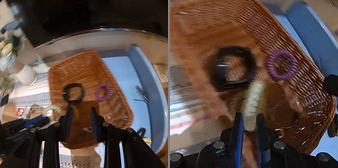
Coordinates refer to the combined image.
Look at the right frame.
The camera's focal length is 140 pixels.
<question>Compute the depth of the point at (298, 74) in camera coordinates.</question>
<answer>252 millimeters</answer>
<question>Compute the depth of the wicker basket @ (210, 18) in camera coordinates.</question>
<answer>237 millimeters</answer>
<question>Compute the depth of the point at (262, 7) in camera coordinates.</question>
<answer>255 millimeters</answer>
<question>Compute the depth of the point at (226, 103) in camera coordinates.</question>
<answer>187 millimeters</answer>
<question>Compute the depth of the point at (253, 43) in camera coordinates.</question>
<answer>271 millimeters</answer>
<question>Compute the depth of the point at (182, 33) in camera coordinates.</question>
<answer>207 millimeters</answer>
